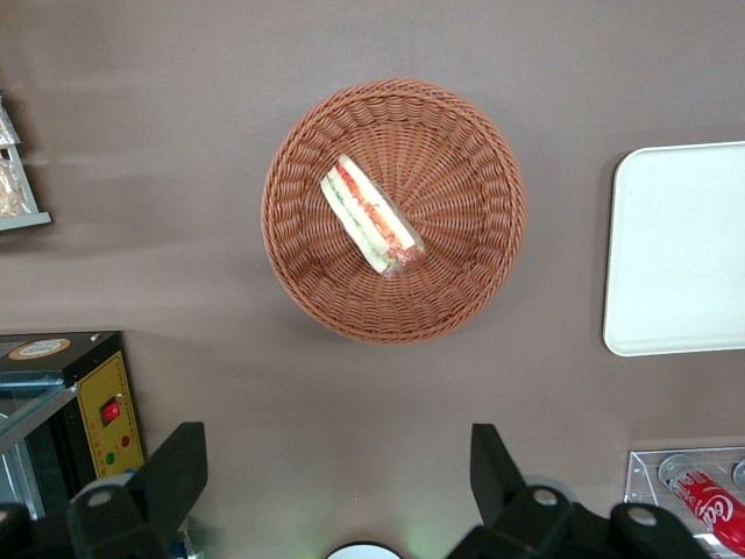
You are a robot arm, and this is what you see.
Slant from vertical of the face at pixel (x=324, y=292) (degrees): 34
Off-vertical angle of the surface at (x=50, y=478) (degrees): 90
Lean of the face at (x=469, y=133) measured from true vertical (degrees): 25
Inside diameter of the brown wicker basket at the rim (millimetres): 272
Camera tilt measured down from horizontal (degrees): 75
